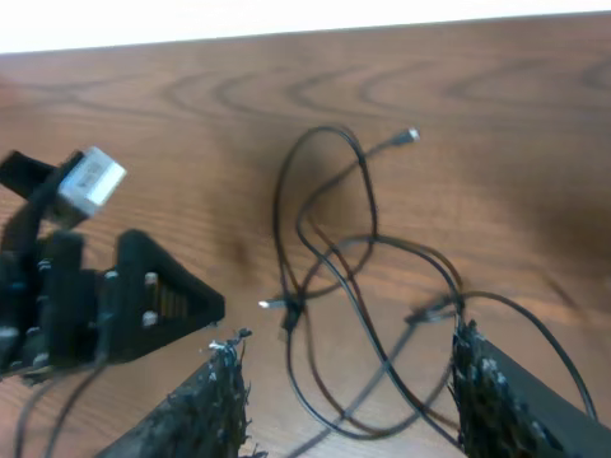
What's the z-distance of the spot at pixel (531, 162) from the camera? 394 mm
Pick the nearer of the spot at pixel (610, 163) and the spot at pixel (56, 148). the spot at pixel (610, 163)
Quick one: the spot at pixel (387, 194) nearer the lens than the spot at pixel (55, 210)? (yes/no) no
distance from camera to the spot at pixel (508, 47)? 449 mm
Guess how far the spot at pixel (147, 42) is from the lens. 665 mm
